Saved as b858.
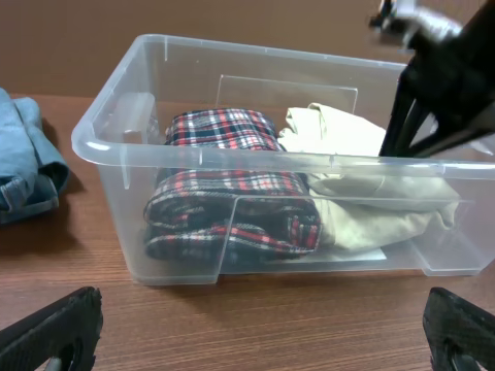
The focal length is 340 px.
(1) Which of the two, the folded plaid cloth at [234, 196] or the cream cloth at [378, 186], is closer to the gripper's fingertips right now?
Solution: folded plaid cloth
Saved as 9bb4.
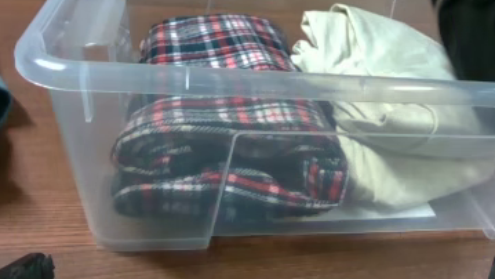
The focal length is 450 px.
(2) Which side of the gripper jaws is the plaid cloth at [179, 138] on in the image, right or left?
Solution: left
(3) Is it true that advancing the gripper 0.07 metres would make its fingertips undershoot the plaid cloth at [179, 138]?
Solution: Yep
